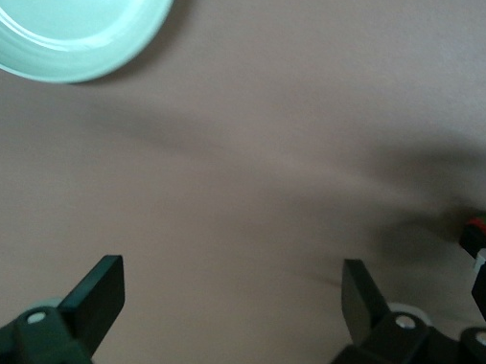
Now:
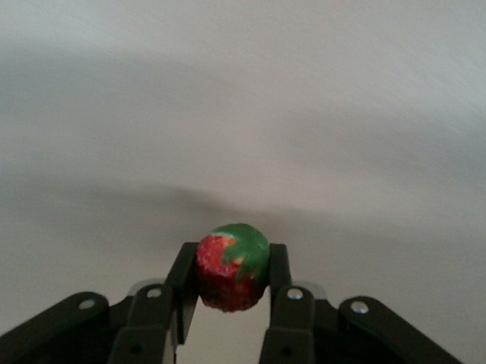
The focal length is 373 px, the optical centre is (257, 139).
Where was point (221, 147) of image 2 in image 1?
[431, 120]
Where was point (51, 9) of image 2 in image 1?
[345, 15]
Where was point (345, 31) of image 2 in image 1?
out of view
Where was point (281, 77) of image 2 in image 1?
[481, 83]
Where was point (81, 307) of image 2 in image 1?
on the gripper
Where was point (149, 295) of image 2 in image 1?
on the gripper
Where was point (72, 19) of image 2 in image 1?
[357, 24]
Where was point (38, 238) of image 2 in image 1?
[295, 163]
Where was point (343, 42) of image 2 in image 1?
out of view
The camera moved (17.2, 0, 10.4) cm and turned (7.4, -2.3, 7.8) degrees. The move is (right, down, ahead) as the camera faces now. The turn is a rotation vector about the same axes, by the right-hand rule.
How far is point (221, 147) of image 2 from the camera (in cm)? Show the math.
In image 1: (431, 120)
Lens distortion: small
Without the rotation = (431, 120) rotated by (-7.4, 2.3, -7.8) degrees = (448, 143)
Parallax in x = 448 − 221 = 227 px
Pixels from centre = 448 − 257 = 191 px
Depth = (focal length × move right − pixels from centre × move ahead) / parallax = (373 × 17.2 − 191 × 10.4) / 227 = (6415.6 − 1986.4) / 227 = 4429.2 / 227 = 19.5 cm
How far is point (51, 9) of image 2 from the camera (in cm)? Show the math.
In image 1: (345, 15)
Lens distortion: small
Without the rotation = (345, 15) rotated by (-7.4, 2.3, -7.8) degrees = (343, 54)
Parallax in x = 343 − 51 = 292 px
Pixels from centre = 343 − 257 = 86 px
Depth = (focal length × move right − pixels from centre × move ahead) / parallax = (373 × 17.2 − 86 × 10.4) / 292 = (6415.6 − 894.4) / 292 = 5521.2 / 292 = 18.9 cm
